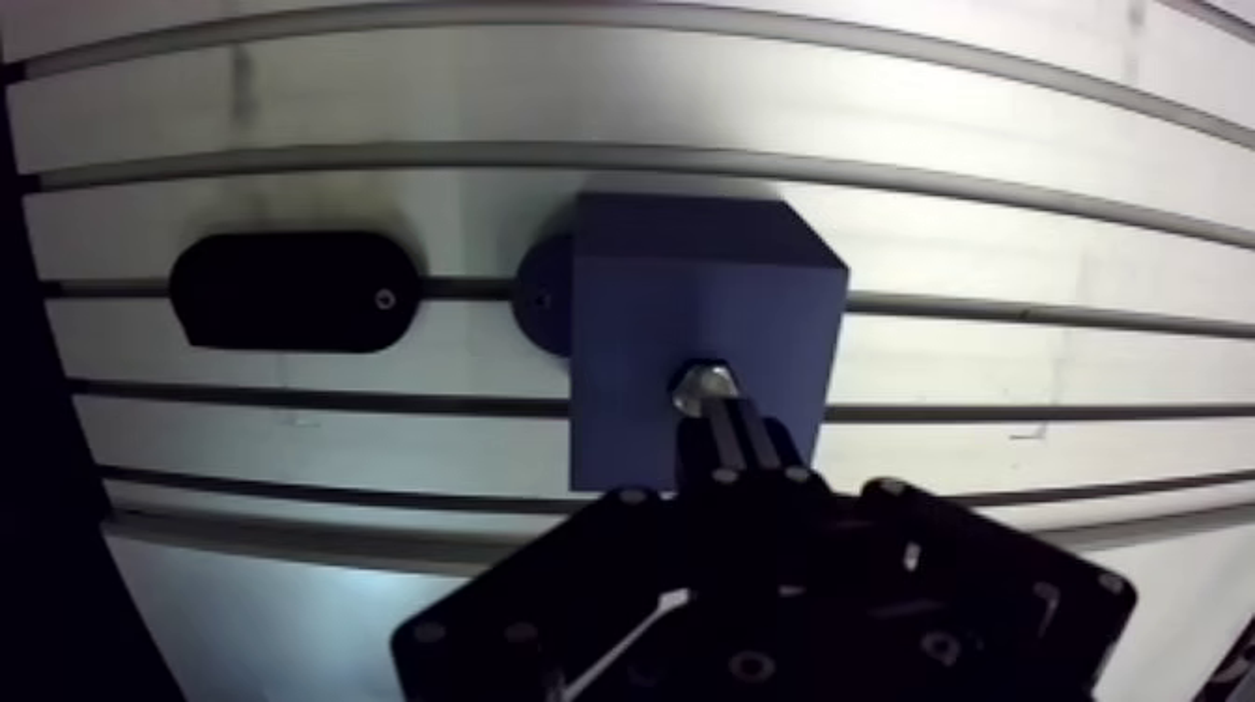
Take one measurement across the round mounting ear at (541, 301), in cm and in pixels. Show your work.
Physical span ≈ 3.9 cm
Edge pixels: (541, 241), (541, 350)
Span in the image = 350 - 241 = 109 px
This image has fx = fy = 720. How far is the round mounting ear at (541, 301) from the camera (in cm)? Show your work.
Depth = focal length × physical span / span in the image = 720 × 3.9 / 109 = 25.8 cm
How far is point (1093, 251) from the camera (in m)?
0.253
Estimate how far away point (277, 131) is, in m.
0.229
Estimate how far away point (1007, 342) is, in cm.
27.3
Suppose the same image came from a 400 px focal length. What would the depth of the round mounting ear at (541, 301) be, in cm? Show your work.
Depth = focal length × physical span / span in the image = 400 × 3.9 / 109 = 14.3 cm
